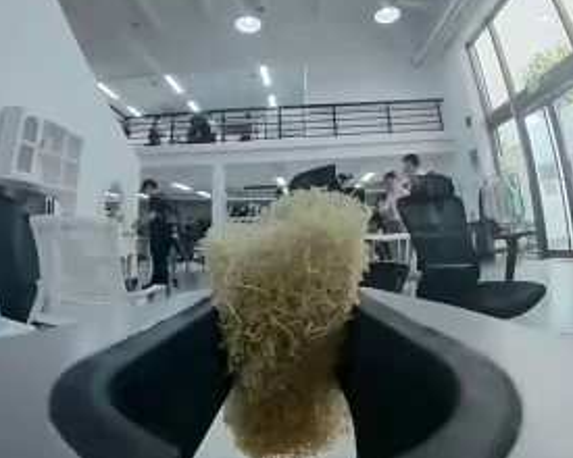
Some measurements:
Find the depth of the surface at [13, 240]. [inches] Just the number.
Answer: 50.2
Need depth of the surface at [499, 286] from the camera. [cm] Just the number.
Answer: 159.2
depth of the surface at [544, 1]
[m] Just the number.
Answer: 2.848
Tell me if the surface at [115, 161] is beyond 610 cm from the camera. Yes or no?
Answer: No.
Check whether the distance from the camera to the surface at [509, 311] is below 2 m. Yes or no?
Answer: Yes.
